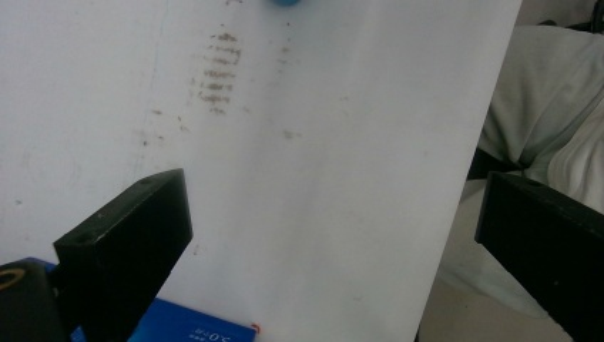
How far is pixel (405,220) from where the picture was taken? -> 0.28 m
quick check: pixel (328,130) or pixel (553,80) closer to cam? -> pixel (328,130)
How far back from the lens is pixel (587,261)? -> 0.06 m
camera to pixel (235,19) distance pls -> 0.28 m
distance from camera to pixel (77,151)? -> 0.30 m
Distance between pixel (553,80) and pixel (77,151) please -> 0.54 m
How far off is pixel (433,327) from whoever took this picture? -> 0.94 m
